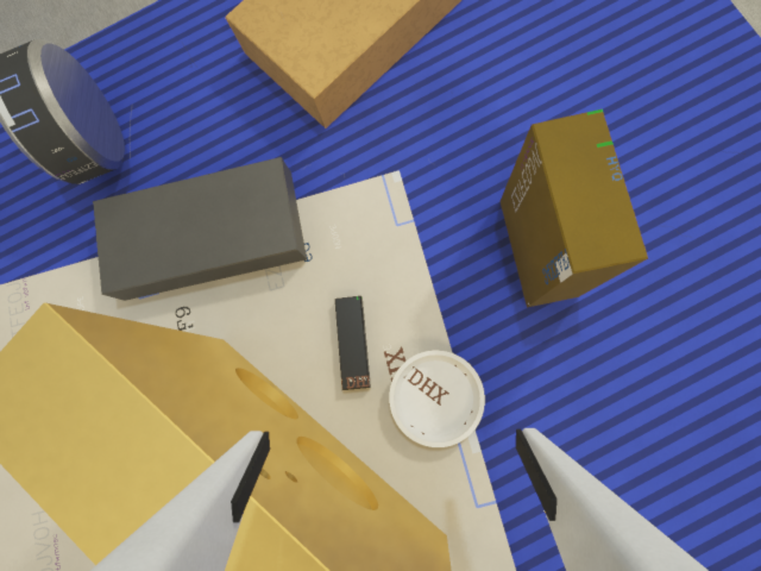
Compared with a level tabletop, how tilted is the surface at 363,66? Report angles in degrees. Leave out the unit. 90
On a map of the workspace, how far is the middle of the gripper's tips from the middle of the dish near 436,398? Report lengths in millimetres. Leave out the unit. 16
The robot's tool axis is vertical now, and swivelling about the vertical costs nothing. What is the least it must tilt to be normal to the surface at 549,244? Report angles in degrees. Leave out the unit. 90
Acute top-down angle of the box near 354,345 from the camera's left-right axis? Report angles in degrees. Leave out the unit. 84
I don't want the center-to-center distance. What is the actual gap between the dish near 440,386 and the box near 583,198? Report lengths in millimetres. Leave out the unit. 52
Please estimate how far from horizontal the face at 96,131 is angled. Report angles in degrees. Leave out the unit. 90
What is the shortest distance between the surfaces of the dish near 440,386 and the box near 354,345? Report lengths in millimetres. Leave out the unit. 13
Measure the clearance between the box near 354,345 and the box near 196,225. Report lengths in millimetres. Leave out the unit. 34
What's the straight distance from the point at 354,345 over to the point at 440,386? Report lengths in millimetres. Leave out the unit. 59
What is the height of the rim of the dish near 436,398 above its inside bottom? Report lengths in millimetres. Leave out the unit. 10
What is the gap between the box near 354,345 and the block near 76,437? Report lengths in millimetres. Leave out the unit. 26
